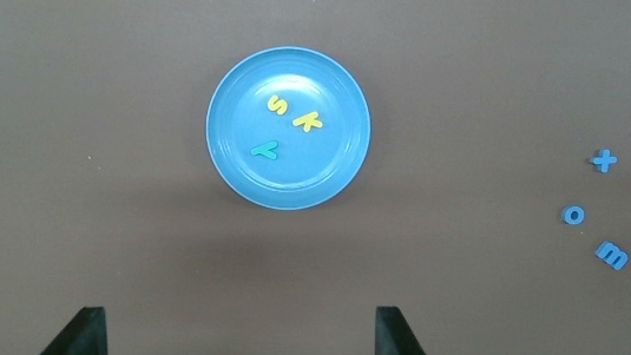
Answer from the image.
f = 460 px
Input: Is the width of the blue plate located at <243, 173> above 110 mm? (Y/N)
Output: Y
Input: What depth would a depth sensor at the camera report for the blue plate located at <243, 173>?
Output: approximately 571 mm
